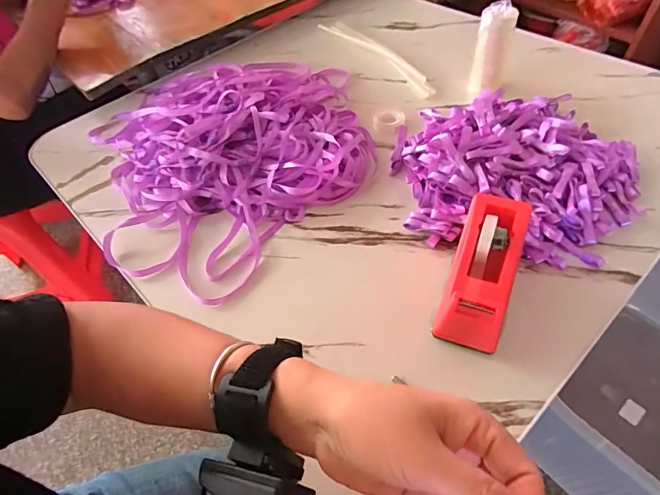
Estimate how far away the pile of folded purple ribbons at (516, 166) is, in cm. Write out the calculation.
Edges: (392, 155), (638, 197)
Actual size ≈ 31.5 cm
Size in pixels = sqrt((638 - 392)^2 + (197 - 155)^2) = 250 px
Focal length ≈ 400 px
Distance = focal length * actual size / size in pixels = 400 * 31.5 / 250 = 50.4 cm
